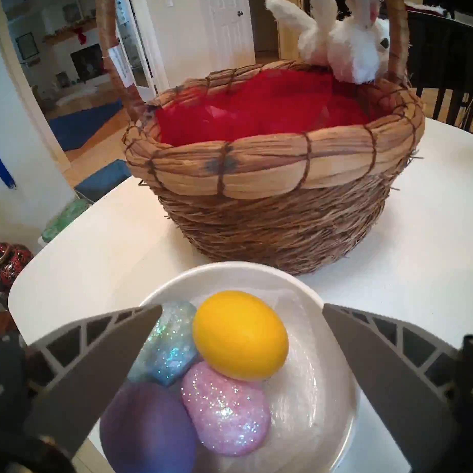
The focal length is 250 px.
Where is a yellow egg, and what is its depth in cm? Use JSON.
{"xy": [240, 335], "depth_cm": 10.7}
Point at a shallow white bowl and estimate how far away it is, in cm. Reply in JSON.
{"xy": [331, 392], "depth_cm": 12.7}
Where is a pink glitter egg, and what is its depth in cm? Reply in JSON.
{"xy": [226, 407], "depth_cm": 10.8}
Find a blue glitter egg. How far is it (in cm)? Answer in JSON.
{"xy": [167, 343], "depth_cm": 12.8}
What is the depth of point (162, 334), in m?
0.130
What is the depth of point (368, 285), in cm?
20.0
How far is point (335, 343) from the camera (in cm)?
12.9
